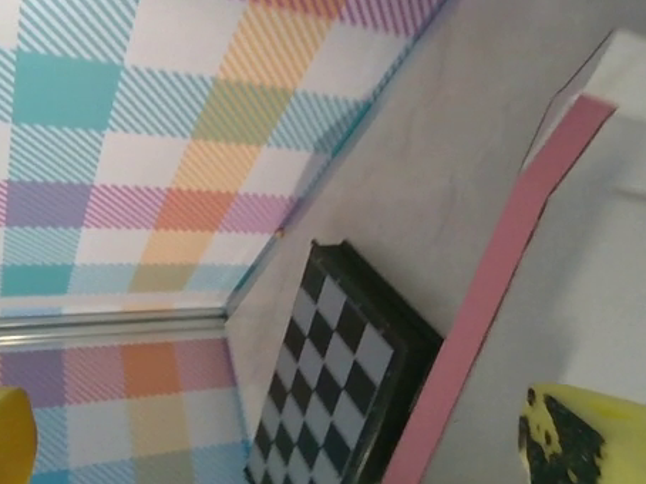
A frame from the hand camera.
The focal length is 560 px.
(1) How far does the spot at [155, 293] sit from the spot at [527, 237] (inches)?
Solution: 28.5 inches
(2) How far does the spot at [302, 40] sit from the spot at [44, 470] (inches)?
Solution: 25.8 inches
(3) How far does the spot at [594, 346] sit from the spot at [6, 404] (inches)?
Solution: 10.4 inches
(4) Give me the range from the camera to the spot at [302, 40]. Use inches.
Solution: 20.1 inches
